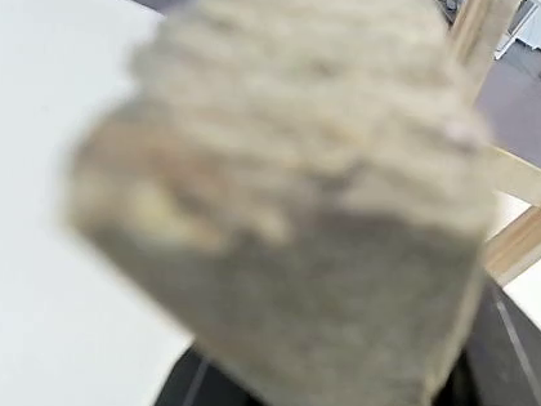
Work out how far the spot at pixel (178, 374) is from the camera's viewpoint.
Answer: roughly 6.3 cm
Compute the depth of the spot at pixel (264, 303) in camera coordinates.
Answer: roughly 4.8 cm
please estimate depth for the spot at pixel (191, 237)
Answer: roughly 4.4 cm
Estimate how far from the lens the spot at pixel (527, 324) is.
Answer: roughly 5.6 cm
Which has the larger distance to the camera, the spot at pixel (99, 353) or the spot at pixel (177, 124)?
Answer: the spot at pixel (99, 353)
